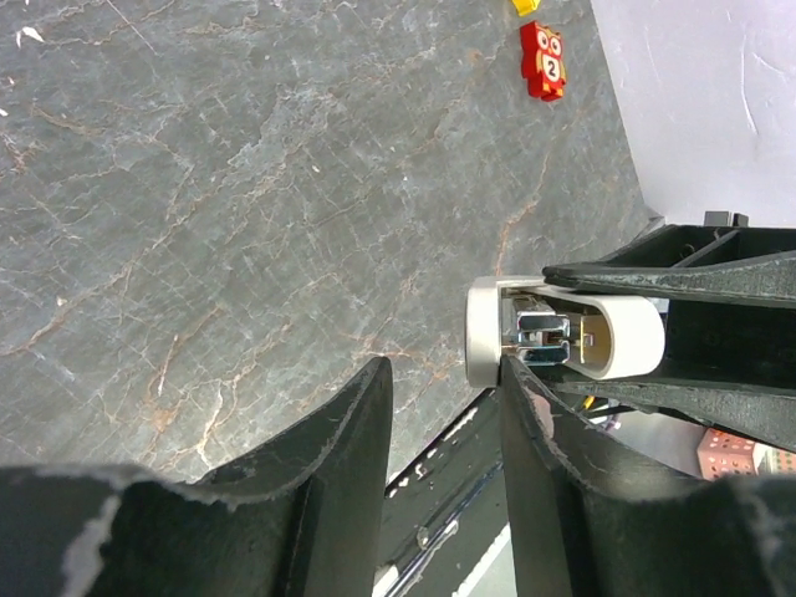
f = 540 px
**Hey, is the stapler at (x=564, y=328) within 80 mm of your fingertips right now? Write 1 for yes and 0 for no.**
1

